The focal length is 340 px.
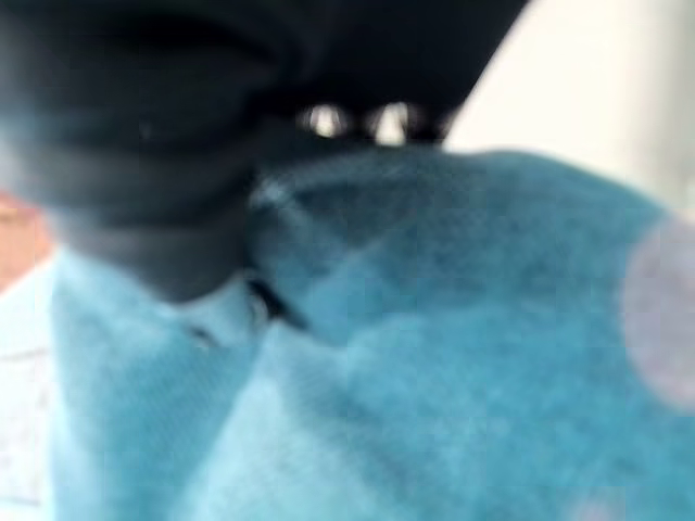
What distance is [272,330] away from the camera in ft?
0.307

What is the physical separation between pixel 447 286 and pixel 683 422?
2.17 inches

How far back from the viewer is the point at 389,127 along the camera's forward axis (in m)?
0.090

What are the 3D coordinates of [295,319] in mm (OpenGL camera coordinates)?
(-9, -11, -89)

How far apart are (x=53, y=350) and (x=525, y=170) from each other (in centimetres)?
12.6

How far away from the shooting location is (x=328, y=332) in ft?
0.286

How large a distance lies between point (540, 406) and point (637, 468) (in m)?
0.022

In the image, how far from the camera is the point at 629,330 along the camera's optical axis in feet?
0.244

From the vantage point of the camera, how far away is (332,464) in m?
0.084

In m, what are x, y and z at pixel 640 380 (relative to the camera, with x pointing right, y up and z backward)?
(0.066, -0.022, -0.073)

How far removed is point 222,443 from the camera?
0.310 ft

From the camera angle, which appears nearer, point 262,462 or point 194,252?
point 194,252

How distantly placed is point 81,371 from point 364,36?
0.103 m

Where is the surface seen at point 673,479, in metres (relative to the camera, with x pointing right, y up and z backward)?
(0.071, -0.042, -0.070)

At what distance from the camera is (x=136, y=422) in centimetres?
9.3

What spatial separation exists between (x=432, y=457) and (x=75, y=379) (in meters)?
0.094

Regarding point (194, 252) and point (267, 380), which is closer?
point (194, 252)

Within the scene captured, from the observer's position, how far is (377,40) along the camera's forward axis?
0.062 metres

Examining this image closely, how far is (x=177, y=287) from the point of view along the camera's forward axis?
73 millimetres

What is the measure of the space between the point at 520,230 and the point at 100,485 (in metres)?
0.127
